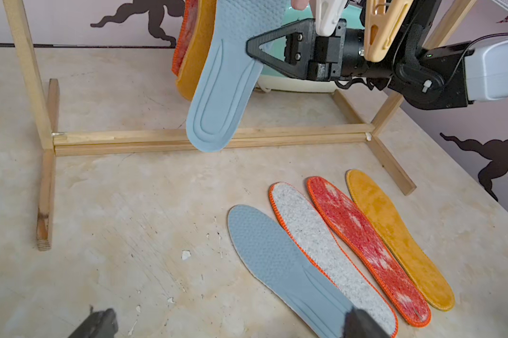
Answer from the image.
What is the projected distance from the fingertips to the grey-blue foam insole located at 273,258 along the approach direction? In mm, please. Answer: about 259 mm
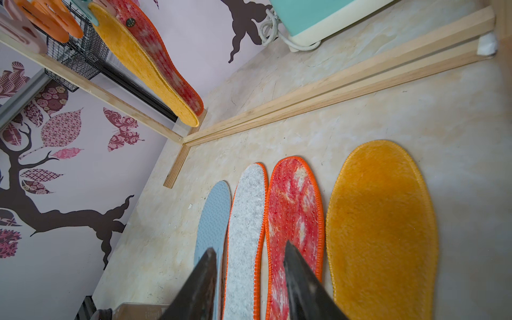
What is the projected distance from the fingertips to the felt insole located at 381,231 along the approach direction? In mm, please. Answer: about 44 mm
